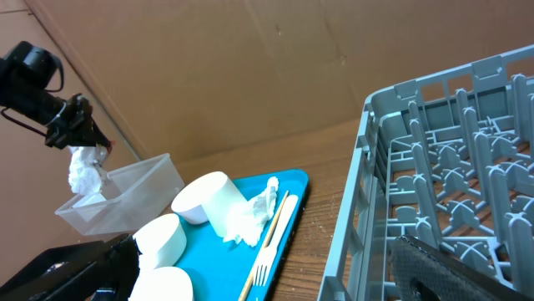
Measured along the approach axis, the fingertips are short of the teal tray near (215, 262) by 221 millimetres.
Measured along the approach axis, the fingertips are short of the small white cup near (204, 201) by 280 millimetres.
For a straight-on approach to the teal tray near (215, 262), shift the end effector 74 millimetres left and 245 millimetres down.
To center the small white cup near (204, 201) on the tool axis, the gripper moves 96 millimetres left and 178 millimetres down.
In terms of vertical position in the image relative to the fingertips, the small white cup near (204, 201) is further up.
